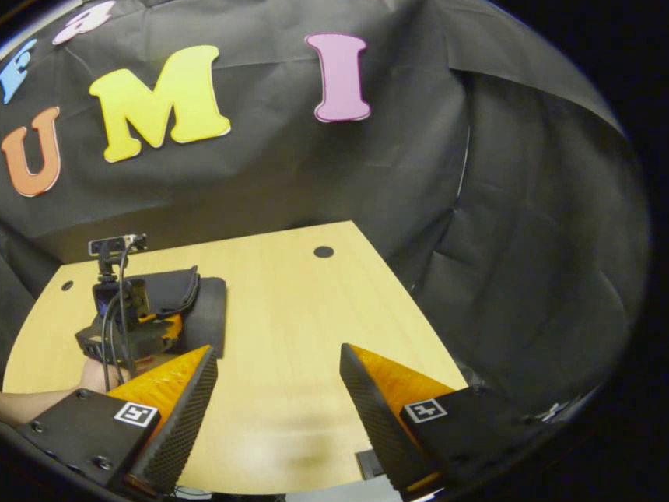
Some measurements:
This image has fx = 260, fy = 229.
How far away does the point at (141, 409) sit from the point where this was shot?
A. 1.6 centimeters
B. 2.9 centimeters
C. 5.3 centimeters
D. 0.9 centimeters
C. 5.3 centimeters
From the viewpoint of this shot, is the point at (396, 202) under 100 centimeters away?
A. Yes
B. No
A. Yes
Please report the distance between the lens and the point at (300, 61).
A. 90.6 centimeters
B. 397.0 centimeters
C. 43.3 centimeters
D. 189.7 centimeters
C. 43.3 centimeters
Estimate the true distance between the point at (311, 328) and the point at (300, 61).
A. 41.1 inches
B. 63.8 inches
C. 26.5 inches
C. 26.5 inches
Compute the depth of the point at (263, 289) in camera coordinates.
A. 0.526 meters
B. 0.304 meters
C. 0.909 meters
A. 0.526 meters
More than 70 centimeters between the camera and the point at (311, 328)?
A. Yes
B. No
B. No
